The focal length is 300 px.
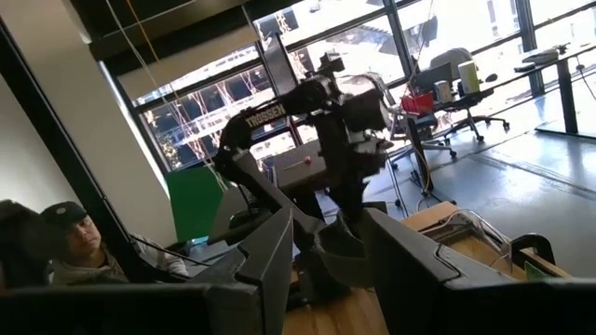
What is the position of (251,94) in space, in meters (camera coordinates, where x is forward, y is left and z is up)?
(3.707, 0.633, 0.901)

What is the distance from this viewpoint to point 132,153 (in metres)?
3.40

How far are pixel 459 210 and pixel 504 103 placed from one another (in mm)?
3839

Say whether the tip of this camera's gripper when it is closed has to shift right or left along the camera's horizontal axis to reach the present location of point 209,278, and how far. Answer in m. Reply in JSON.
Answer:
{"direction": "left", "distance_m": 0.029}

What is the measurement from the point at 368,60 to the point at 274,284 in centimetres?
401.1

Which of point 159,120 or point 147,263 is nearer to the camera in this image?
point 147,263

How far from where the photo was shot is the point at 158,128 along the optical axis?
3.74m

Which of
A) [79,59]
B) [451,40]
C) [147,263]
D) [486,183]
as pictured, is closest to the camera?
[147,263]

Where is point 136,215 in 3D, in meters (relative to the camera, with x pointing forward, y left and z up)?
(3.469, 1.941, -0.560)

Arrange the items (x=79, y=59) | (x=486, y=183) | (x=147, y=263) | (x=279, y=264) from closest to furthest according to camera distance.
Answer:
(x=279, y=264) → (x=147, y=263) → (x=486, y=183) → (x=79, y=59)

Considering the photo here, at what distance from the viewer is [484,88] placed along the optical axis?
7.366 ft

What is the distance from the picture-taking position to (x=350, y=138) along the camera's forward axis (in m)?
0.54

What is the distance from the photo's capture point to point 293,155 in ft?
4.96

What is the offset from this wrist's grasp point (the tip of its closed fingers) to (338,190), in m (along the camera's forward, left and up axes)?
(0.434, -0.053, -0.023)

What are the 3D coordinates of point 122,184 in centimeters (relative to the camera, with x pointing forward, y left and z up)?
(340.5, 206.6, -19.9)

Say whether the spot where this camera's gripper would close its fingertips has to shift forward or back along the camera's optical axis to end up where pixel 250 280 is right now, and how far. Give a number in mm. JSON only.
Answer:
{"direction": "back", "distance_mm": 51}

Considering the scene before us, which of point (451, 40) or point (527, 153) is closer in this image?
point (527, 153)

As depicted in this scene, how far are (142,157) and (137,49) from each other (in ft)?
4.13

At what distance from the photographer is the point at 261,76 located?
3667 mm

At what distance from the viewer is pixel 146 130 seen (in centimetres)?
370.9

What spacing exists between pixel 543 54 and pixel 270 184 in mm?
2880

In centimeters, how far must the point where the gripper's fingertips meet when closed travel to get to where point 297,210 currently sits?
58.7

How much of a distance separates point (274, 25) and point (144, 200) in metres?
2.56

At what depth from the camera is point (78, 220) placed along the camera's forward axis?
47.79 inches

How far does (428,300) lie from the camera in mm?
62

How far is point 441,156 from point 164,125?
3386 mm

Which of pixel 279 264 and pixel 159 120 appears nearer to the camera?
pixel 279 264
